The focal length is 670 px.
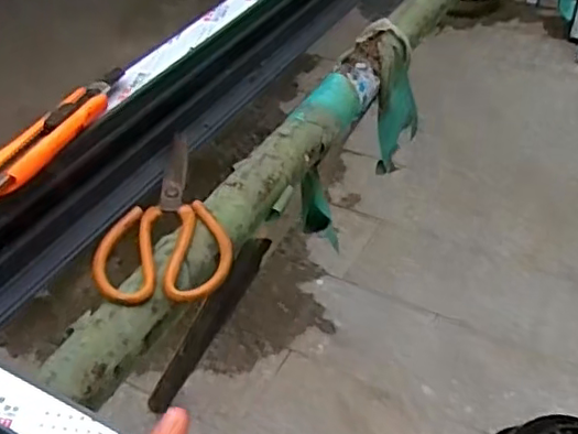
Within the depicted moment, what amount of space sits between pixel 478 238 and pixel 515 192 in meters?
0.267

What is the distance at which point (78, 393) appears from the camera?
1.443ft

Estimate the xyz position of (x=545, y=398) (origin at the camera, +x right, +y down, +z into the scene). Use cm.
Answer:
(61.5, 43.4, 161.3)

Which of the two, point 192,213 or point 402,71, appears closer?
point 192,213

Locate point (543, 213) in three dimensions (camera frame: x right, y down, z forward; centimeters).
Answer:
(80.6, -1.2, 213.2)

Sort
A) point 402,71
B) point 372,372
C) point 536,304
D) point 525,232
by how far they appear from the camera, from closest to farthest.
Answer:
point 402,71
point 372,372
point 536,304
point 525,232

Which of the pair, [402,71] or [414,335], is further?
[414,335]

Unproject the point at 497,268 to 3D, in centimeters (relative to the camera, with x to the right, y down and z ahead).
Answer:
(61.6, 15.2, 199.0)

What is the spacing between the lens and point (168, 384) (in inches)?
60.09

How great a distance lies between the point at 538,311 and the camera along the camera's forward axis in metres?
1.871

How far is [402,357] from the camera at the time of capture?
1714 millimetres

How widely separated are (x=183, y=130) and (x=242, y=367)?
120.1 cm

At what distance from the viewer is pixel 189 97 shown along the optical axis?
2.084 ft

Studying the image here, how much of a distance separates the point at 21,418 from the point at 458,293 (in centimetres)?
173.1

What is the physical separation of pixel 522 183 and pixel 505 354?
80.8cm

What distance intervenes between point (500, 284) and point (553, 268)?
165mm

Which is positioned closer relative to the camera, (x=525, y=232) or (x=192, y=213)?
(x=192, y=213)

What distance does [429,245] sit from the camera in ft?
6.853

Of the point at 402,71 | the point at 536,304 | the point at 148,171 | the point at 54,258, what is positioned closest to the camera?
the point at 54,258

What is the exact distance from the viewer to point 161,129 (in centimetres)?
61.0

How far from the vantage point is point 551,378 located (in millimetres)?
1633

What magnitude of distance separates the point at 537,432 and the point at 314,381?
53.9 centimetres

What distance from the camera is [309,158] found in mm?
640
